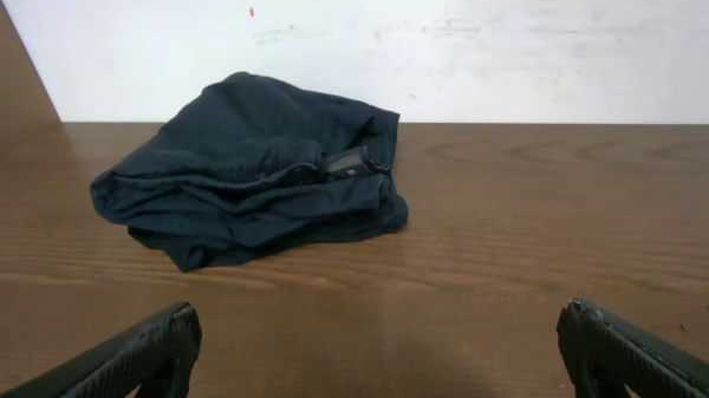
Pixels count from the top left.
Operator: does the gripper need to shift right to line up with the wrinkled cloth @ x=255, y=180
Robot: no
Operator: Along the approach vector, what's the offset from the TCP to the wrinkled cloth @ x=255, y=180 in inches? Leave out the unit.
Robot: 8.5
